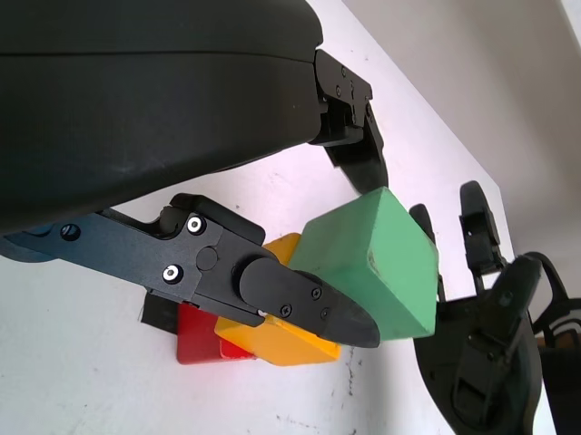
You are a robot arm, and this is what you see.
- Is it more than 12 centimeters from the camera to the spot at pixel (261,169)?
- Yes
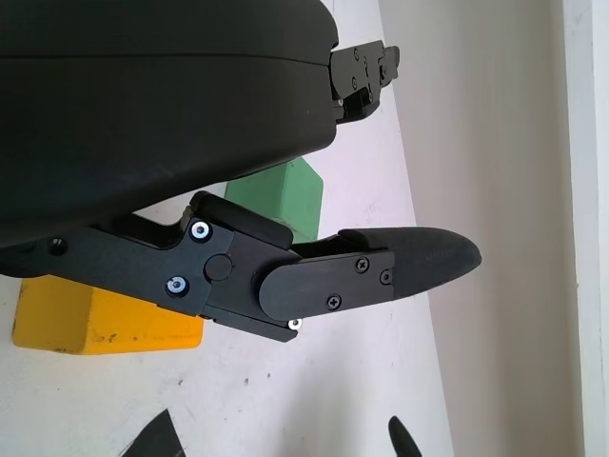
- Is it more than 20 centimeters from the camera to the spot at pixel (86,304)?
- No
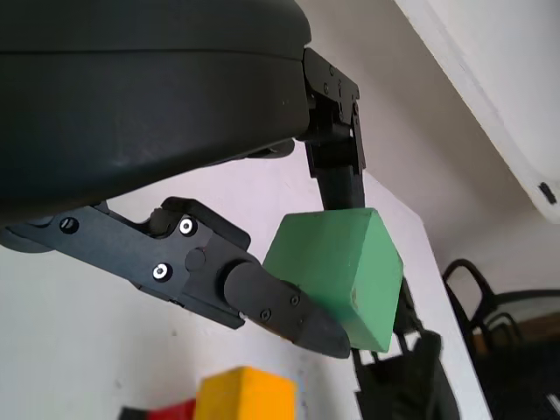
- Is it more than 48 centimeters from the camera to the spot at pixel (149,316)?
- No
